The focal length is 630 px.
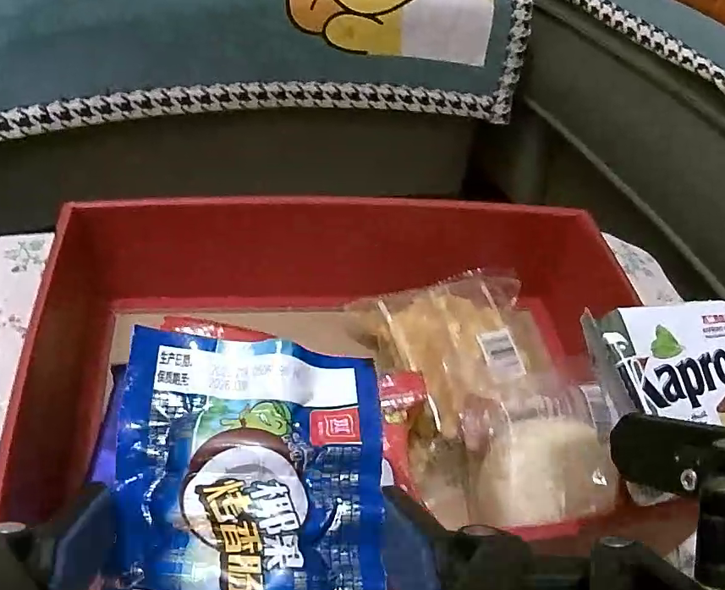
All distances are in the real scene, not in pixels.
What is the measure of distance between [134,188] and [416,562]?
53.0 cm

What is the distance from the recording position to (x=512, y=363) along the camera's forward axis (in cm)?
29.0

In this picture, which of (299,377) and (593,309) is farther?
(593,309)

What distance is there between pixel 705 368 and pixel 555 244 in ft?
0.600

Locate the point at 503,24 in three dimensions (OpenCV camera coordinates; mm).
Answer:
(144, -259, 560)

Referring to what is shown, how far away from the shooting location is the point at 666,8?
1.668 ft

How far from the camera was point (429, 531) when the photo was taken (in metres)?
0.116

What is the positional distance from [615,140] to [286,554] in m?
0.522

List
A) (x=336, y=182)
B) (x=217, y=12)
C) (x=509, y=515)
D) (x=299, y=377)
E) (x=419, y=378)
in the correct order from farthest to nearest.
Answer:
(x=336, y=182), (x=217, y=12), (x=419, y=378), (x=509, y=515), (x=299, y=377)

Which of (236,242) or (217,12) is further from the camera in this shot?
(217,12)

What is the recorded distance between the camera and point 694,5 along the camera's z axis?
51.5 centimetres

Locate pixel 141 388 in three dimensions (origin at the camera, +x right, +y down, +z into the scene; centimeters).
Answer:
(-5.6, 2.4, 15.1)

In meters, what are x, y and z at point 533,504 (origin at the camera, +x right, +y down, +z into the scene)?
(0.068, 0.078, 0.228)

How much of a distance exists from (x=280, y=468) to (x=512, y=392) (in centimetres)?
13.9

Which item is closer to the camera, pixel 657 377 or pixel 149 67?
pixel 657 377

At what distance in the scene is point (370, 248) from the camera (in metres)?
0.332

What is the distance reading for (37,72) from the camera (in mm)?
440

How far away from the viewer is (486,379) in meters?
0.283

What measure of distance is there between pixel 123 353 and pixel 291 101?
323mm

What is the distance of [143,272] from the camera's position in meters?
0.319

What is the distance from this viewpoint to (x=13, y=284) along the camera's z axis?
0.330m

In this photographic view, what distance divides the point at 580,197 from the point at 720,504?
0.580 metres

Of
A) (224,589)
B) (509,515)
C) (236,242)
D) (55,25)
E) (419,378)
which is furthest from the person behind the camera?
(55,25)
